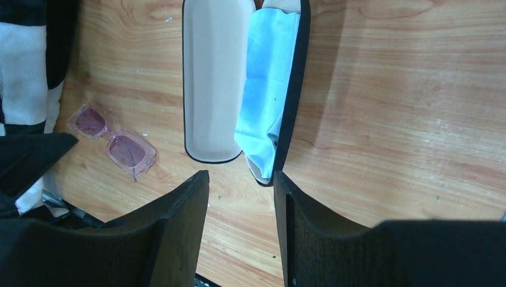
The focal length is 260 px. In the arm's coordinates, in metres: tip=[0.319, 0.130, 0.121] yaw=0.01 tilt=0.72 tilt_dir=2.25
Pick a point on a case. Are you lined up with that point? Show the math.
Case: at (215, 19)
Going straight down, the gripper lands at: (282, 144)
Error right in the image: about -0.068 m
Error up in the image: about 0.095 m
Image right, in the arm's axes = (cos(yaw), sin(yaw)) = (cos(0.01), sin(0.01)) = (1.000, 0.010)
Image up, in the arm's axes = (-sin(yaw), cos(yaw)) = (-0.010, 1.000)
Move = error right * image right + error up * image up = -0.068 * (1.000, 0.010) + 0.095 * (-0.010, 1.000) = (-0.069, 0.094) m
Goal = tip + move = (0.319, 0.130) + (-0.069, 0.094) = (0.250, 0.224) m
Distance to move = sqrt((-0.069)^2 + 0.094^2) = 0.117 m
Lined up (within 0.02 m)? 0.117 >= 0.02, so no
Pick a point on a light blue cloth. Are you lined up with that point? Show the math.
Light blue cloth: at (272, 23)
Going straight down, the gripper lands at: (282, 144)
Error right in the image: about -0.021 m
Error up in the image: about 0.090 m
Image right, in the arm's axes = (cos(yaw), sin(yaw)) = (cos(0.01), sin(0.01)) = (1.000, 0.010)
Image up, in the arm's axes = (-sin(yaw), cos(yaw)) = (-0.010, 1.000)
Move = error right * image right + error up * image up = -0.021 * (1.000, 0.010) + 0.090 * (-0.010, 1.000) = (-0.022, 0.090) m
Goal = tip + move = (0.319, 0.130) + (-0.022, 0.090) = (0.297, 0.220) m
Distance to move = sqrt((-0.022)^2 + 0.090^2) = 0.093 m
Lined up (within 0.02 m)? 0.093 >= 0.02, so no
